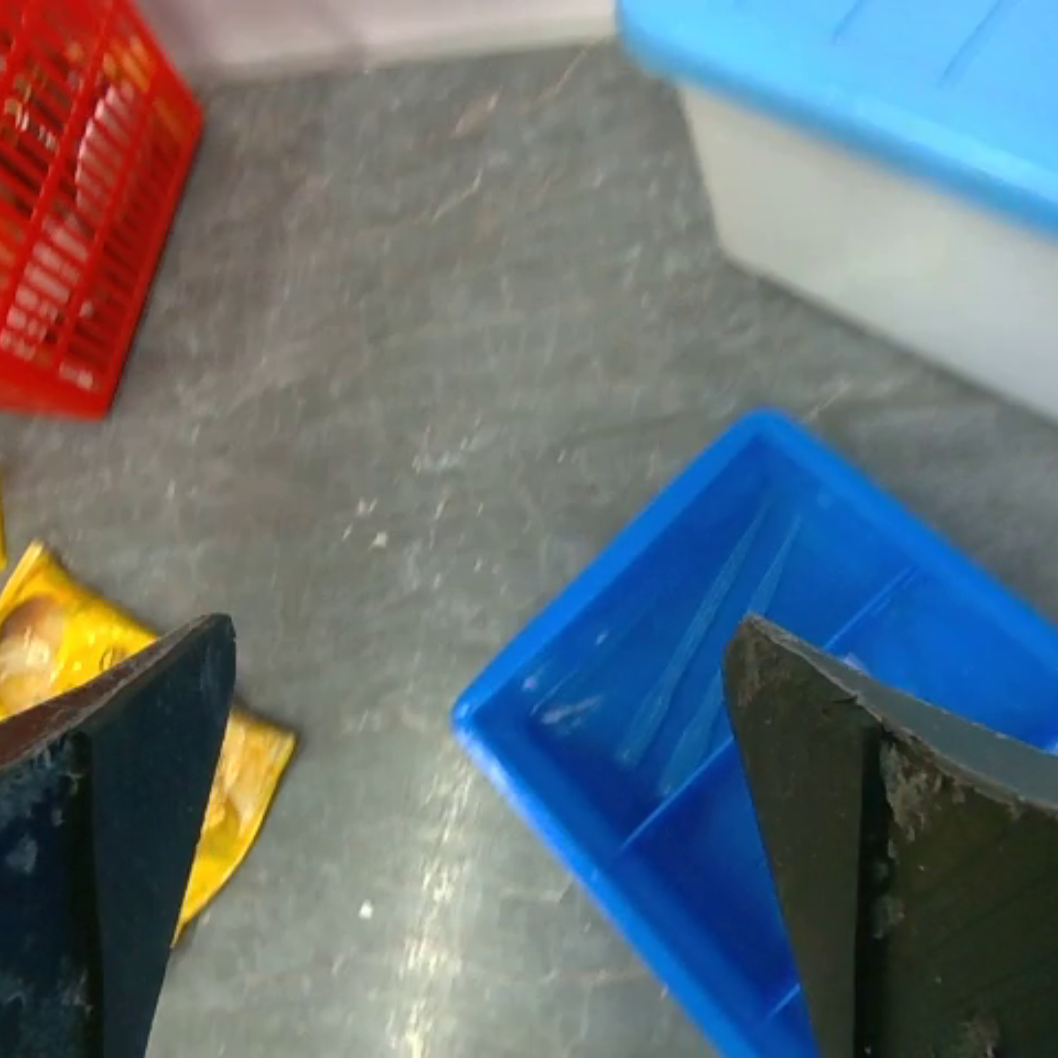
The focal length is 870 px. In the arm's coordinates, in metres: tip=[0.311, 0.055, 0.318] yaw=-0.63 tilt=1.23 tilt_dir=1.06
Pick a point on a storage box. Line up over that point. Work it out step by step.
Storage box: pixel (964, 175)
Where the gripper would land: (688, 751)
Error right in the picture ≈ 0.124 m
Error up in the picture ≈ 0.163 m
Picture right, in the arm's axes = (cos(yaw), sin(yaw)) = (cos(-0.63), sin(-0.63)) = (0.808, -0.589)
Picture up, in the arm's axes = (-sin(yaw), cos(yaw)) = (0.589, 0.808)
Move = error right × picture right + error up × picture up = 0.124 × (0.808, -0.589) + 0.163 × (0.589, 0.808) = (0.196, 0.059) m
Goal = tip + move = (0.311, 0.055) + (0.196, 0.059) = (0.507, 0.114) m
Length of the move = √(0.196² + 0.059²) = 0.205 m
Lined up before moving (within 0.02 m)? 0.205 ≥ 0.02, so no
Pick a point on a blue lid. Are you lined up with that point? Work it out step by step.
Blue lid: pixel (1052, 109)
Where the gripper would land: (688, 751)
Error right in the picture ≈ 0.151 m
Error up in the picture ≈ 0.180 m
Picture right, in the arm's axes = (cos(yaw), sin(yaw)) = (cos(-0.63), sin(-0.63)) = (0.808, -0.589)
Picture up, in the arm's axes = (-sin(yaw), cos(yaw)) = (0.589, 0.808)
Move = error right × picture right + error up × picture up = 0.151 × (0.808, -0.589) + 0.180 × (0.589, 0.808) = (0.228, 0.057) m
Goal = tip + move = (0.311, 0.055) + (0.228, 0.057) = (0.539, 0.112) m
Length of the move = √(0.228² + 0.057²) = 0.235 m
Lined up (within 0.02 m)? 0.235 ≥ 0.02, so no
